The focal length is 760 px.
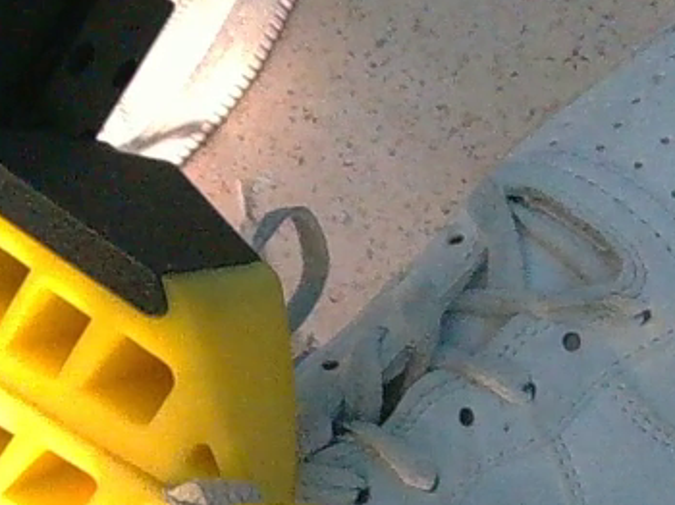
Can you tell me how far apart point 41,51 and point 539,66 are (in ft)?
0.582

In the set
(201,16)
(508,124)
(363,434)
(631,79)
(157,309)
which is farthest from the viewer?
(201,16)

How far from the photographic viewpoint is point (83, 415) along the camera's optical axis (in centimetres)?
9.7

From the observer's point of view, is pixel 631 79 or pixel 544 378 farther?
pixel 631 79

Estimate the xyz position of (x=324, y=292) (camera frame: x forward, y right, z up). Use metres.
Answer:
(0.265, -0.005, -0.014)

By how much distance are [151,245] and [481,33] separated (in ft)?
0.671

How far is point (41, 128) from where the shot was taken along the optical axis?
0.133 metres

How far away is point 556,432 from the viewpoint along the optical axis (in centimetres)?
15.0

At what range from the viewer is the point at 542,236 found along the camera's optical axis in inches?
6.24

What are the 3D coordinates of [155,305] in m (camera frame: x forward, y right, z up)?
(0.093, -0.023, -0.007)

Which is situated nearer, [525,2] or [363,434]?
[363,434]

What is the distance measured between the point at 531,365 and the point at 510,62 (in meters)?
0.143

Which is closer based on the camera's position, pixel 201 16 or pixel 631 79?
pixel 631 79

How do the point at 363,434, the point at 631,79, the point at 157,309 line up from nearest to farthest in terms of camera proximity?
the point at 157,309 < the point at 363,434 < the point at 631,79

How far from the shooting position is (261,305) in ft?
0.360

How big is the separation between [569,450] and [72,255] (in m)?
0.105

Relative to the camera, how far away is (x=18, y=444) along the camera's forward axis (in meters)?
0.097

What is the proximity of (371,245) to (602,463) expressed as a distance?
0.128 metres

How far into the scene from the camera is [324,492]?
0.136m

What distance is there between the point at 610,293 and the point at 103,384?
0.320ft

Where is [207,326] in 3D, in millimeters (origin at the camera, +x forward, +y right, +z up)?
(95, -17, -9)

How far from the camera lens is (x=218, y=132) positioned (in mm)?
324

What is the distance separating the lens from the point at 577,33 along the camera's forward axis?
0.253 m
